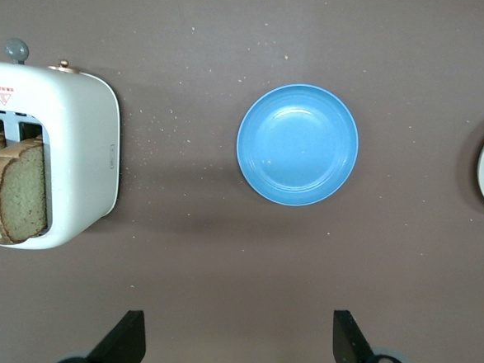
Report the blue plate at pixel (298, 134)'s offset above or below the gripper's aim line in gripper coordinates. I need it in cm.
up: 13.1 cm
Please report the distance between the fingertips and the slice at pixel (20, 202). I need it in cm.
31.5 cm
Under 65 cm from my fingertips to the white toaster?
yes
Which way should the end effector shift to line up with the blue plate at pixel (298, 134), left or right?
right
